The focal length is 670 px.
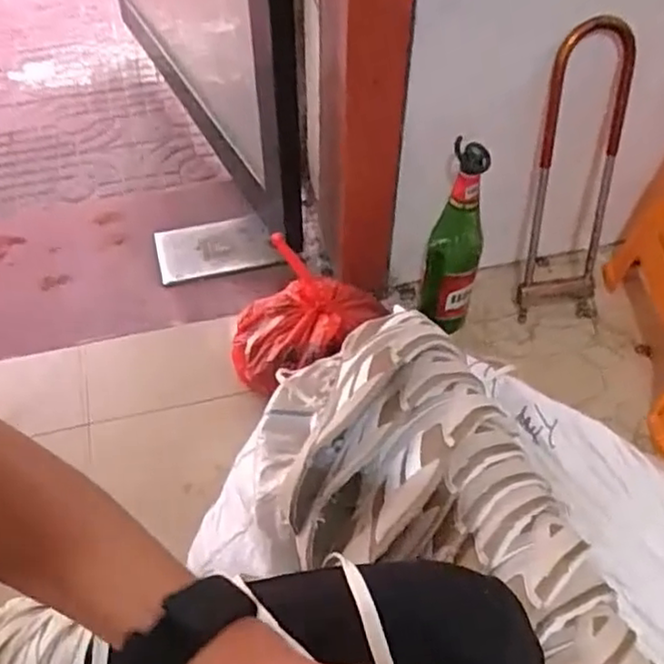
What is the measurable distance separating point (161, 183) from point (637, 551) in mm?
961

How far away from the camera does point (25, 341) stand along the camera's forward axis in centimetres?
108.4

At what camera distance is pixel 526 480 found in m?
0.60

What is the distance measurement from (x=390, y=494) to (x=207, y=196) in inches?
28.28

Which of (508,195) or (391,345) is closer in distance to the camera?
(391,345)

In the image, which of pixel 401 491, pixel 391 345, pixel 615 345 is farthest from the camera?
pixel 615 345

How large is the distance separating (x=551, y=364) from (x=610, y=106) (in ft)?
1.18

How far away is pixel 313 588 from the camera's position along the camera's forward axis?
0.36 meters

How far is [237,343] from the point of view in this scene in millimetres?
890

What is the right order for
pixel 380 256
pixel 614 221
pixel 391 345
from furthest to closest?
pixel 380 256
pixel 614 221
pixel 391 345

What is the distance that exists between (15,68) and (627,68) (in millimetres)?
1115

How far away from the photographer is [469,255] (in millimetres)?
883

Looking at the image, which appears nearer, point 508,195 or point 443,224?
point 443,224

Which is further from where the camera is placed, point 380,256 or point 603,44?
point 380,256

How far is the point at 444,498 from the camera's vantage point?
0.57 meters

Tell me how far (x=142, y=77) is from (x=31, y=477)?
1.19 metres

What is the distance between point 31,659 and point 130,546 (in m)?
0.14

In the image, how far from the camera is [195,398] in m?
0.91

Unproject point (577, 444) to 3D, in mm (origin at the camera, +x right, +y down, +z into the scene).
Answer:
(264, 123, 723)

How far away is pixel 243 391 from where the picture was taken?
35.14 inches

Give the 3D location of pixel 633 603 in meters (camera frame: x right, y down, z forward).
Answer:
(0.297, 0.268, 0.646)

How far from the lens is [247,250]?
3.511ft

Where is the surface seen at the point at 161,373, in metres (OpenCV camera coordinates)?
(-0.241, 0.061, 0.933)
